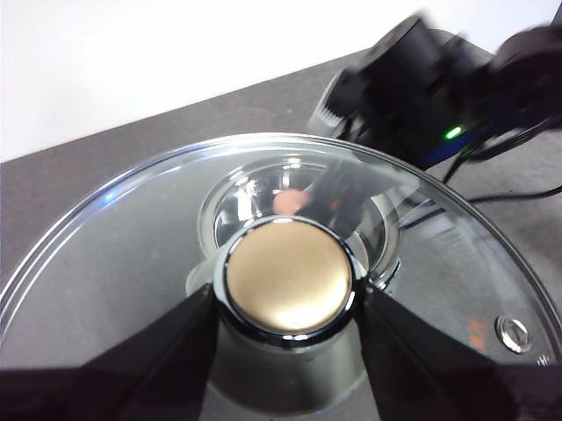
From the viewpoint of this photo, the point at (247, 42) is 84.1cm away.
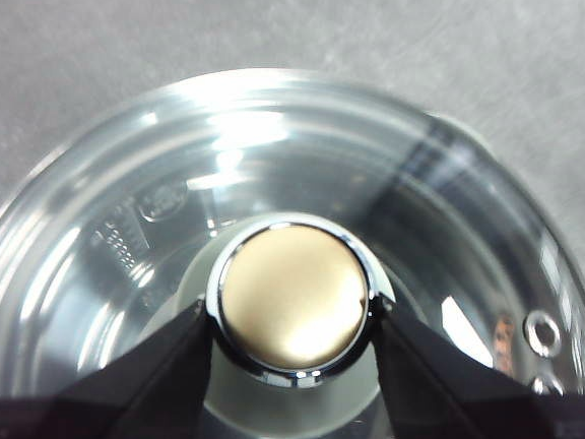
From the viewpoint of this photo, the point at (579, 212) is 39.1cm away.
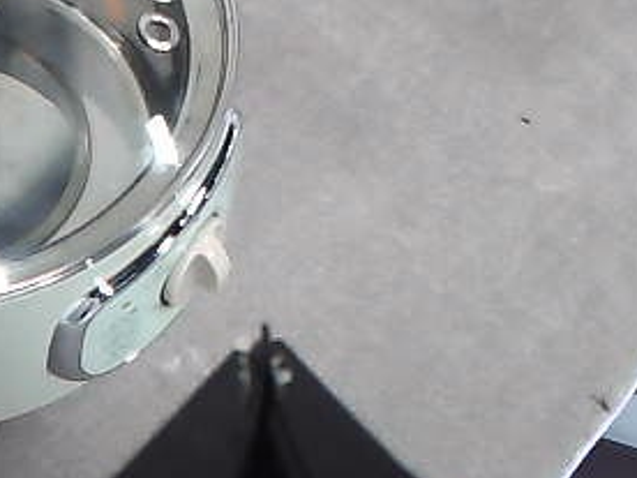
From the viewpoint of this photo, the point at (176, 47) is 42.3cm away.
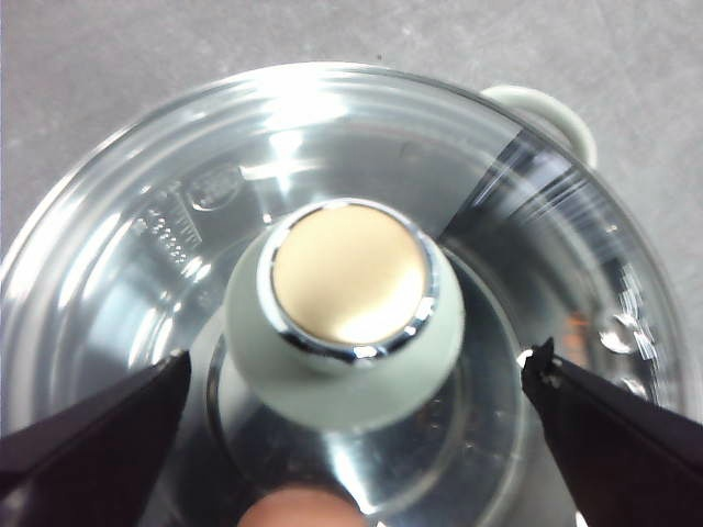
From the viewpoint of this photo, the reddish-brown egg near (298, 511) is 20.2cm away.
